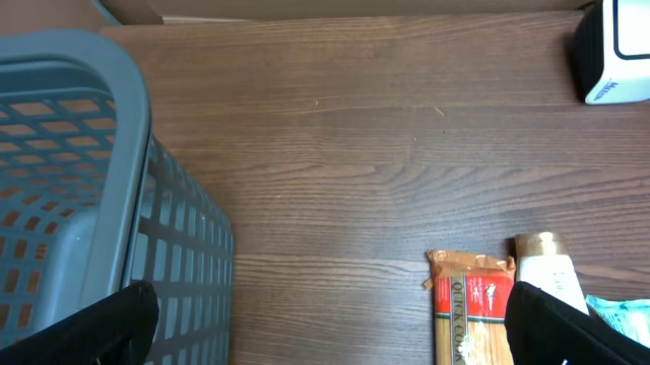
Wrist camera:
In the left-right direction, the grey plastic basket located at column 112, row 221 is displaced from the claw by 96 mm left.
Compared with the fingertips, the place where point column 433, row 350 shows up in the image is lower.
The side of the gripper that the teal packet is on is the right.
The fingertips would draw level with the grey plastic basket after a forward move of 54 mm.
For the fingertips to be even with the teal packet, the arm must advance 170 mm.
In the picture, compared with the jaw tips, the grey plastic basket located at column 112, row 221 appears higher.
